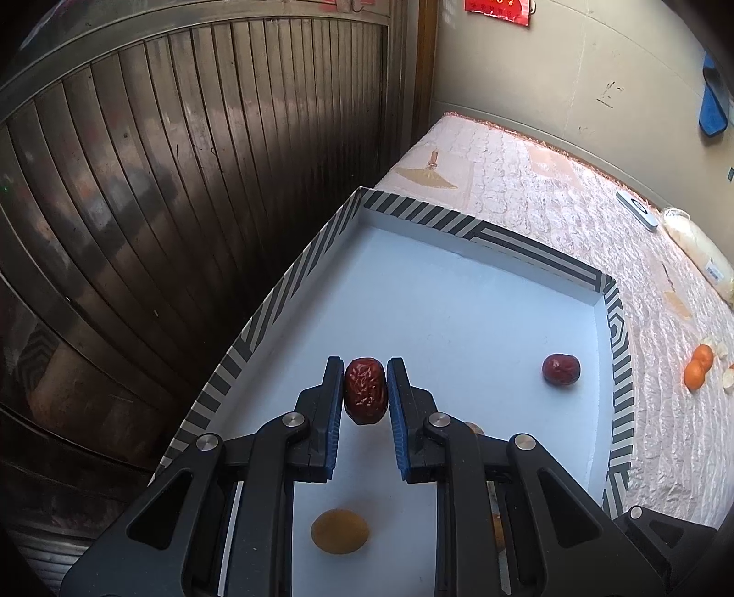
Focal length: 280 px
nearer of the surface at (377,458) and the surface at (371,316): The surface at (377,458).
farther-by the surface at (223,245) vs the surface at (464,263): 5.0 cm.
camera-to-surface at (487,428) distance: 13.5 cm.
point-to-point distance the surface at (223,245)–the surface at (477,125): 50.7 cm.
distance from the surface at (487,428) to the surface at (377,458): 6.3 cm.
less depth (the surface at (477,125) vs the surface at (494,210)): The surface at (494,210).
